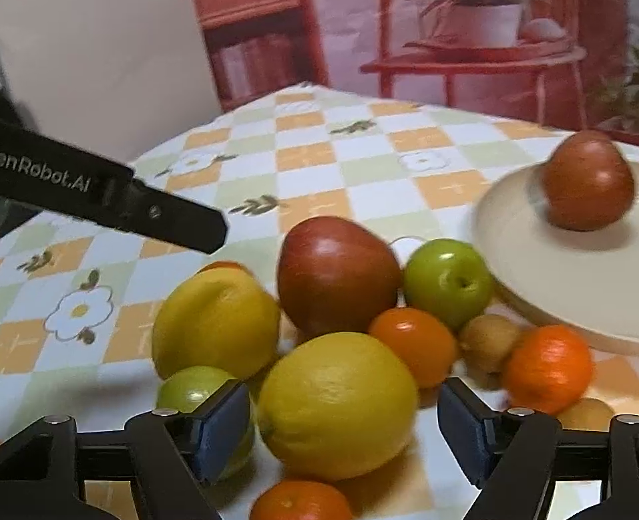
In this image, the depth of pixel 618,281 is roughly 0.25 meters.
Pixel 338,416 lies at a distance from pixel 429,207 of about 0.22 meters.
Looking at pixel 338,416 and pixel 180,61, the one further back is pixel 180,61.
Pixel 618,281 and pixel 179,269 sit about 0.29 meters from each other.
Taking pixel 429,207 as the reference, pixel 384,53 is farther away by 0.51 meters.
